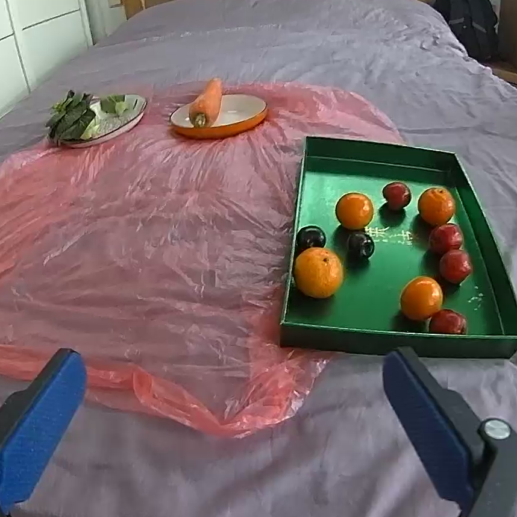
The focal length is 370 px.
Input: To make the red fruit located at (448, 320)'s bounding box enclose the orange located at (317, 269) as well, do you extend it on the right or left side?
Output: left
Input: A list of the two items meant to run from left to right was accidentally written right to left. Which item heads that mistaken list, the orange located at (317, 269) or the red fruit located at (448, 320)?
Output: the red fruit
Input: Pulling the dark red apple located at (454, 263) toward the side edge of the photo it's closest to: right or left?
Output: right
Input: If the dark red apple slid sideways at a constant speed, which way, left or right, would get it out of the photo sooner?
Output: right
